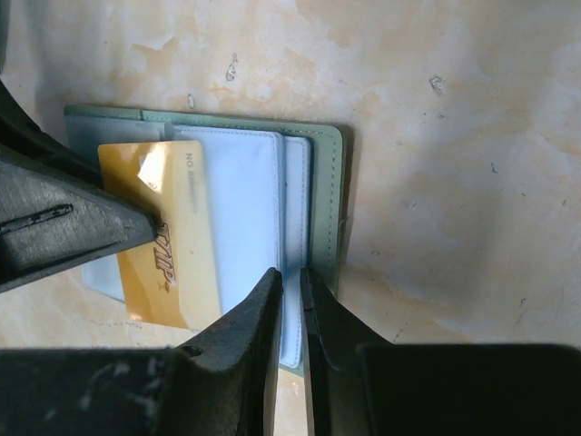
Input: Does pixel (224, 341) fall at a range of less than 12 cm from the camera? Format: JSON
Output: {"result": true}
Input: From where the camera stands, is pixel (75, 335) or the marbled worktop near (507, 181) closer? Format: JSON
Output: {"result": "marbled worktop near (507, 181)"}
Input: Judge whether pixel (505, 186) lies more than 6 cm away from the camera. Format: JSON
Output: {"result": true}
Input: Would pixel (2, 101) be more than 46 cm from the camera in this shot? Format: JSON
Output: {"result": false}
